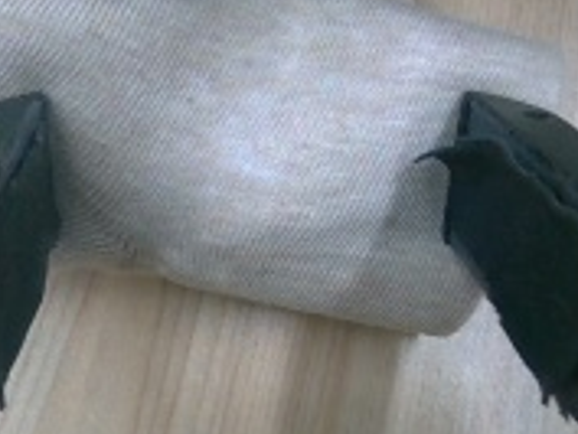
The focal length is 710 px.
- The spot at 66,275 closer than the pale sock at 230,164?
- Nope
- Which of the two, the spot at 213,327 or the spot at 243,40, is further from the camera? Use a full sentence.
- Of the spot at 213,327 and the spot at 243,40, the more remote from the camera is the spot at 213,327.
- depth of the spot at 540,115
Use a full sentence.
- The z-distance from the camera to the spot at 540,115 is 8.5 centimeters.
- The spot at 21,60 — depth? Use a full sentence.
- The spot at 21,60 lies at roughly 8.3 centimeters from the camera.
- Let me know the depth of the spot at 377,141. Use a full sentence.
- The depth of the spot at 377,141 is 9.6 centimeters.
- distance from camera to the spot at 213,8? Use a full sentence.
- The range from the camera to the spot at 213,8 is 9.4 centimeters.
